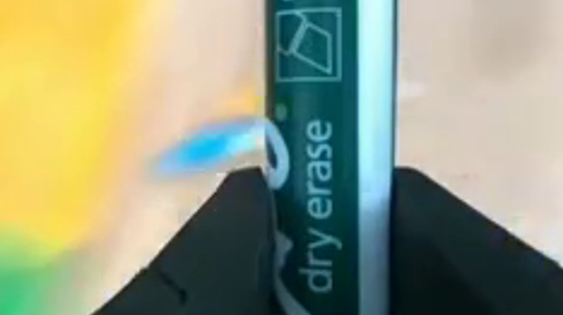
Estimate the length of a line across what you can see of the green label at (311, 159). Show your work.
Actual span ≈ 1.0 cm
Edge pixels: (271, 160), (357, 159)
Span in the image = √((357 - 271)² + (160 - 159)²) = 86 px
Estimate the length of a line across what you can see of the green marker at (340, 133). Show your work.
Actual span ≈ 1.4 cm
Edge pixels: (268, 133), (393, 133)
Span in the image = 393 - 268 = 125 px
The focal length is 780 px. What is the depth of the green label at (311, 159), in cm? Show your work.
Depth = focal length × actual span / span in the image = 780 × 1.0 / 86 = 9.1 cm
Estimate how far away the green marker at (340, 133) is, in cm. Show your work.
Depth = focal length × actual span / span in the image = 780 × 1.4 / 125 = 8.7 cm
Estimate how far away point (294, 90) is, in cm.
8.9
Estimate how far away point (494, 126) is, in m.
0.444
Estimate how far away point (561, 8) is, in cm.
49.3
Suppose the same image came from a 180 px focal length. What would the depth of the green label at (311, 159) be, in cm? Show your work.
Depth = focal length × actual span / span in the image = 180 × 1.0 / 86 = 2.1 cm
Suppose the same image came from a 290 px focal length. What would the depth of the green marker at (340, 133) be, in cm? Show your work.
Depth = focal length × actual span / span in the image = 290 × 1.4 / 125 = 3.2 cm
